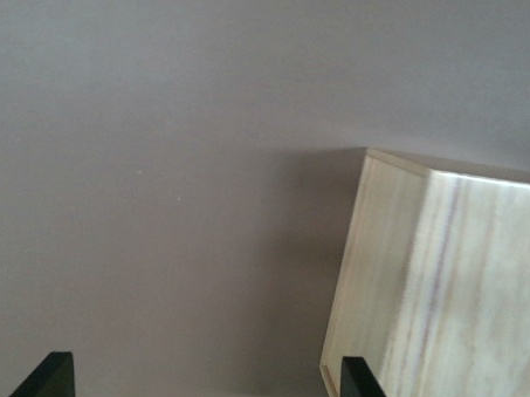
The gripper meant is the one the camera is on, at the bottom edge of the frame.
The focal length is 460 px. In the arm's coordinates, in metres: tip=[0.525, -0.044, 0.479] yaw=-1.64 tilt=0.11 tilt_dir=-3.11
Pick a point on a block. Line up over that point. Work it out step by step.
Block: at (470, 299)
Where the gripper would land: (225, 188)
Offset right in the picture ≈ 0.249 m
Offset up in the picture ≈ -0.087 m
Picture right, in the arm's axes = (cos(yaw), sin(yaw)) = (cos(-1.64), sin(-1.64)) = (-0.069, -0.998)
Picture up, in the arm's axes = (-sin(yaw), cos(yaw)) = (0.998, -0.069)
Move = offset right × picture right + offset up × picture up = 0.249 × (-0.069, -0.998) + (-0.087) × (0.998, -0.069) = (-0.104, -0.242) m
New position = tip + move = (0.525, -0.044) + (-0.104, -0.242) = (0.421, -0.286) m
Length of the move = √((-0.104)² + (-0.242)²) = 0.263 m
Lined up to begin with (within 0.02 m)? 0.263 ≥ 0.02, so no
